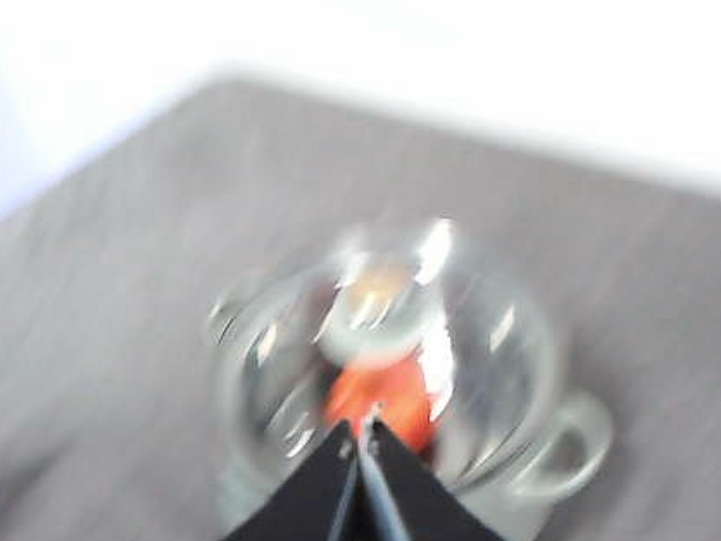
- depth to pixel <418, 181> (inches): 35
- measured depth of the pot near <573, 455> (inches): 19
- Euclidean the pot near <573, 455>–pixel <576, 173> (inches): 18
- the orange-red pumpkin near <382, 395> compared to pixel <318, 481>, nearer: pixel <318, 481>
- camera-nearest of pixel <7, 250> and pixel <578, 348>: pixel <578, 348>
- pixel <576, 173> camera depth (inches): 34
